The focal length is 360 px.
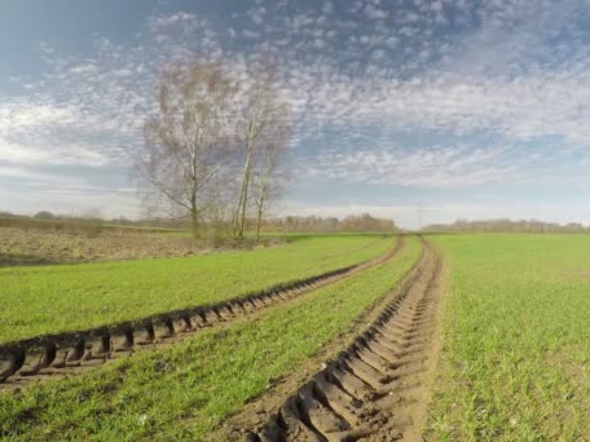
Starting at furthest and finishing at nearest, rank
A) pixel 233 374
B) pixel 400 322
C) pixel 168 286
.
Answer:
pixel 168 286
pixel 400 322
pixel 233 374

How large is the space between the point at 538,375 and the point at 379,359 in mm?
2614

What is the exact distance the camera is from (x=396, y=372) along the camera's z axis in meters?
6.06

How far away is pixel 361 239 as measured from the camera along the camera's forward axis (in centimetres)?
5730

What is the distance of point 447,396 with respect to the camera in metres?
5.17

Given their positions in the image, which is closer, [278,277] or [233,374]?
[233,374]

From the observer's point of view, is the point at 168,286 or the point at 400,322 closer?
the point at 400,322

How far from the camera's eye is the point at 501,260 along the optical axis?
30.2 meters

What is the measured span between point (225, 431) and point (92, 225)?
43278mm

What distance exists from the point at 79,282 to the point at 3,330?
5.79 m

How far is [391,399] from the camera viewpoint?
509 centimetres

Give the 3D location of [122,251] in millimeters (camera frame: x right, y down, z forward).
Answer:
(-13404, 2384, 28161)

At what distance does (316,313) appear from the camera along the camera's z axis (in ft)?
31.5

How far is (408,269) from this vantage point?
2075 cm

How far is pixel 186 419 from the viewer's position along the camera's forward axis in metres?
4.17

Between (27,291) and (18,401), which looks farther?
(27,291)

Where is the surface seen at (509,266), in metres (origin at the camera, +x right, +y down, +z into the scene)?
(14.95, 3.23, 25.11)

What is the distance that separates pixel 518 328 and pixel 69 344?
994cm

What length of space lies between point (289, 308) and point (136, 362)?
506 cm

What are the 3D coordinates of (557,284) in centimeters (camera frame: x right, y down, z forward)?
(1260, 309, 1728)

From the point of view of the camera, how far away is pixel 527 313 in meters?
10.8

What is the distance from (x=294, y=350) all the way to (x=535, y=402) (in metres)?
3.73

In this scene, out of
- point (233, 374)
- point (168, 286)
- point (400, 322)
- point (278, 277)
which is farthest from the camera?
point (278, 277)
